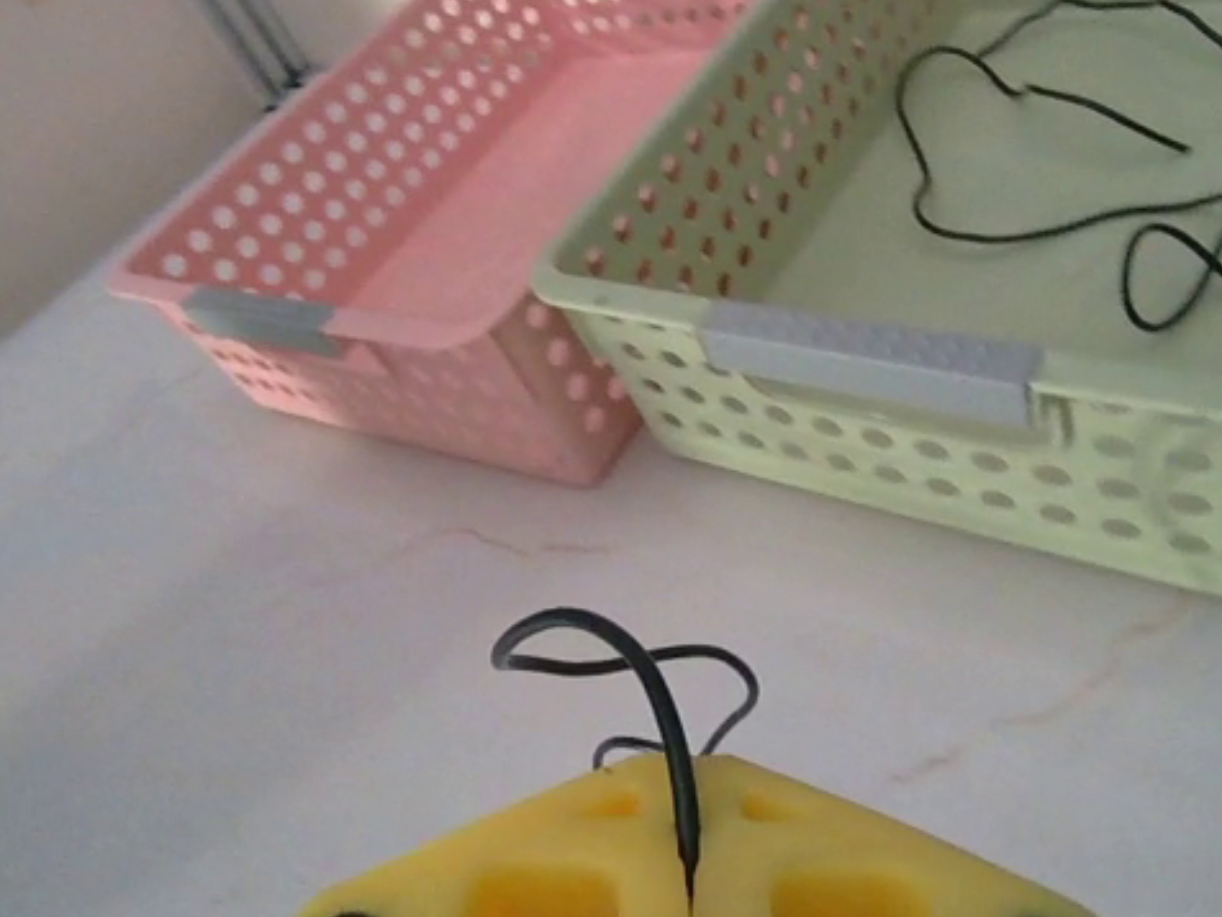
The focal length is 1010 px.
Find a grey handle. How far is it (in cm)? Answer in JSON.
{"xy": [946, 373], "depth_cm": 20.1}
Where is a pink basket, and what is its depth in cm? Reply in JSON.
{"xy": [345, 263], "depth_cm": 46.2}
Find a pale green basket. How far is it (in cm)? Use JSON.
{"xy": [797, 340], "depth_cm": 22.1}
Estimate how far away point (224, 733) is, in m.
0.322
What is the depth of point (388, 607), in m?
0.333
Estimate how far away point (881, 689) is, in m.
0.253
